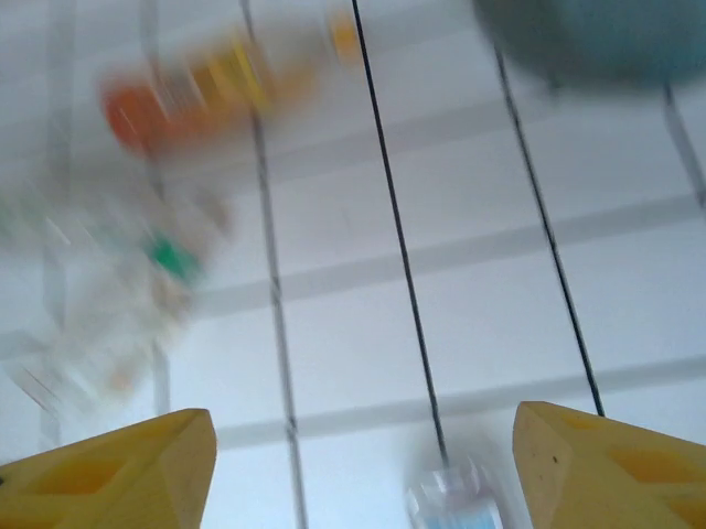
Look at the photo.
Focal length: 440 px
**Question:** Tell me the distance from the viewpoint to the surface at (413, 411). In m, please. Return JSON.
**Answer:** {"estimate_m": 0.291}

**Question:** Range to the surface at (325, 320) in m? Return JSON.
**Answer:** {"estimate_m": 0.320}

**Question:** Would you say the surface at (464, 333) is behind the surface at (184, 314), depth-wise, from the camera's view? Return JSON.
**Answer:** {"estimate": false}

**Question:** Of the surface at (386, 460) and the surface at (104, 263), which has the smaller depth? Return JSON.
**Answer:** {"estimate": "surface at (386, 460)"}

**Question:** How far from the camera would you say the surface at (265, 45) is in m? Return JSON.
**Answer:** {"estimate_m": 0.393}

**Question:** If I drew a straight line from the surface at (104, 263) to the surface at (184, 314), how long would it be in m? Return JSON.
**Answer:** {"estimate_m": 0.095}

